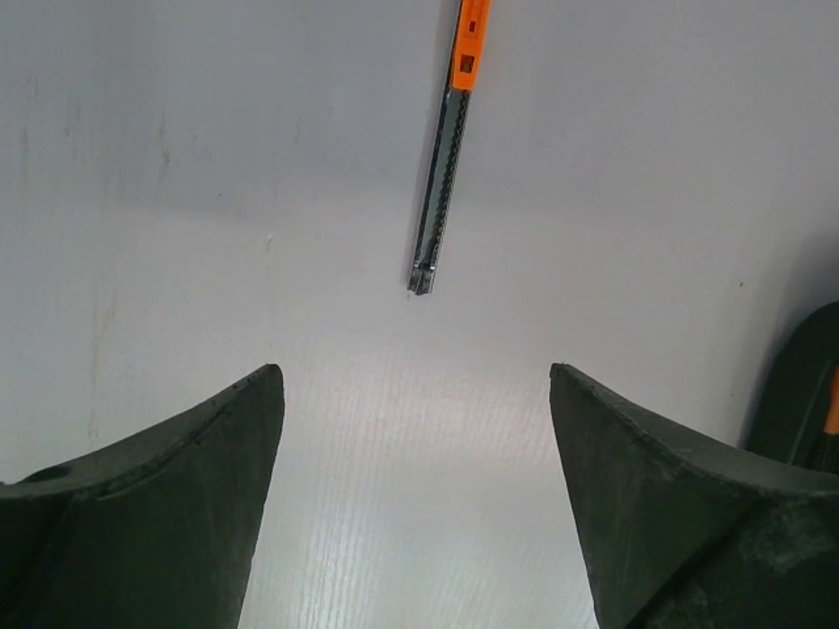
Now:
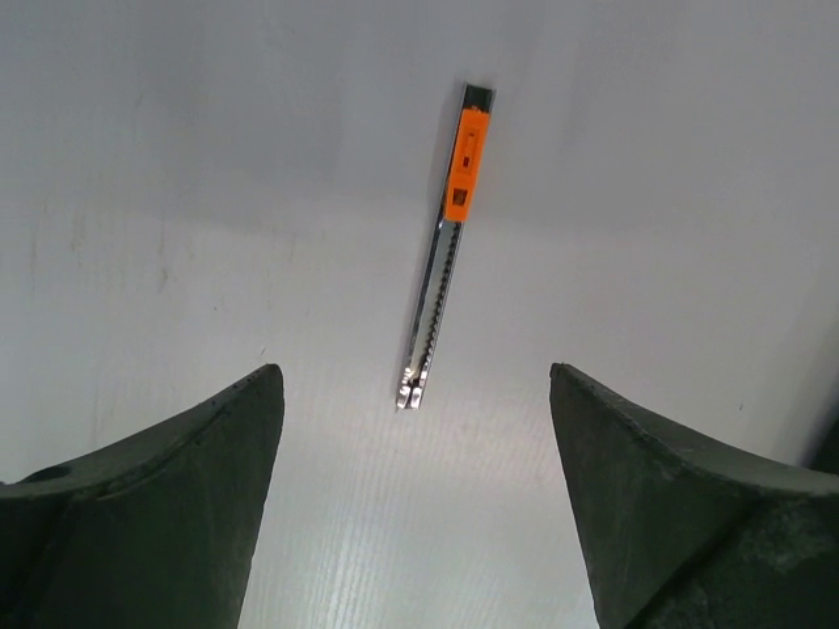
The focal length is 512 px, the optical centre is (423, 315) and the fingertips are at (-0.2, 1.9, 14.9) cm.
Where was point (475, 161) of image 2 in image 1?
[481, 25]
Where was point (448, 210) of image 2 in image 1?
[456, 78]
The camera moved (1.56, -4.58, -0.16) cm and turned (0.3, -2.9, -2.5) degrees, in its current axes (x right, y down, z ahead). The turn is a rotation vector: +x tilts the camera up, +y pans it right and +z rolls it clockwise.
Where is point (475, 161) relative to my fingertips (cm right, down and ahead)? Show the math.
Match in image 1: (481, 25)
Lens distortion: small
Without the rotation = (481, 25) rotated by (-0.3, 2.9, 2.5) degrees = (520, 30)
Shift in y = 30 - 161 = -131 px
Pixels from centre = 30 - 315 = -285 px
Depth = (focal length * move down - pixels from centre * move ahead) / shift = (512 * (-4.58) - (-285) * (-0.16)) / (-131) = (-2344.96 - 45.6) / (-131) = -2390.56 / (-131) = 18.2 cm
Right of the camera = (x - centre x) * depth / focal length = (475 - 423) * 18.2 / 512 = 1.8 cm
Down from the camera = (y - centre y) * depth / focal length = (161 - 315) * 18.2 / 512 = -5.5 cm
From the fingertips = (right, down, depth) - fingertips = (1.8, -5.5, 18.2) - (-0.2, 1.9, 14.9) = (2.0, -7.4, 3.3) cm
Would closing now pinch that exact spot? no
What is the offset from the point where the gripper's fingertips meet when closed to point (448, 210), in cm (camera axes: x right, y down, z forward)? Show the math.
Match in image 1: (456, 78)
Lens distortion: small
Without the rotation = (456, 78) rotated by (-0.3, 2.9, 2.5) degrees = (492, 82)
Shift in y = 82 - 210 = -128 px
Pixels from centre = 82 - 315 = -233 px
Depth = (focal length * move down - pixels from centre * move ahead) / shift = (512 * (-4.58) - (-233) * (-0.16)) / (-128) = (-2344.96 - 37.28) / (-128) = -2382.24 / (-128) = 18.6 cm
Right of the camera = (x - centre x) * depth / focal length = (448 - 423) * 18.6 / 512 = 0.9 cm
Down from the camera = (y - centre y) * depth / focal length = (210 - 315) * 18.6 / 512 = -3.8 cm
From the fingertips = (right, down, depth) - fingertips = (0.9, -3.8, 18.6) - (-0.2, 1.9, 14.9) = (1.1, -5.7, 3.7) cm
Would closing now pinch that exact spot? no
